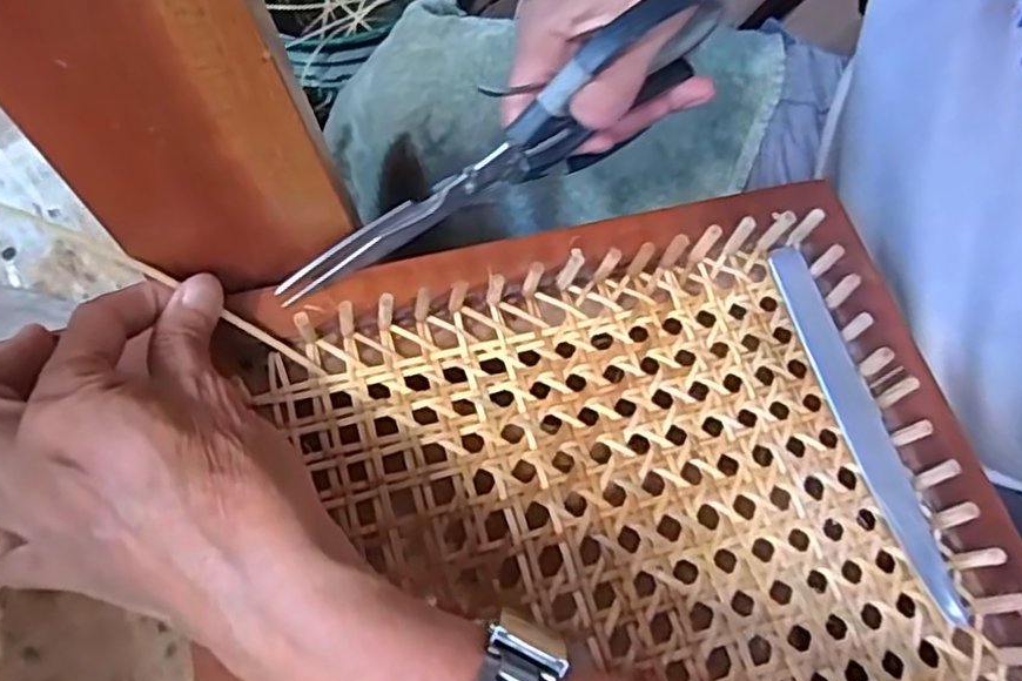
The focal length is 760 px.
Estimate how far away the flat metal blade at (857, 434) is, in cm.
30.0
